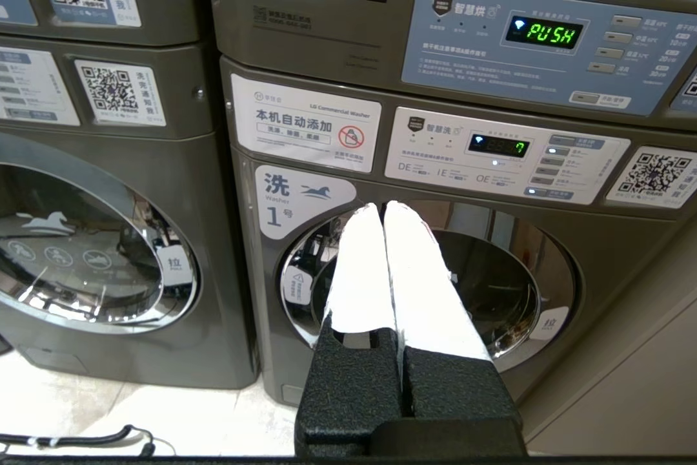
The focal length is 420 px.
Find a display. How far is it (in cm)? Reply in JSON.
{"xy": [548, 33], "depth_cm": 40.7}
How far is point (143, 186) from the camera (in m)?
0.660
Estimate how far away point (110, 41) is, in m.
0.498
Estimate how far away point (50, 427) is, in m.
1.101
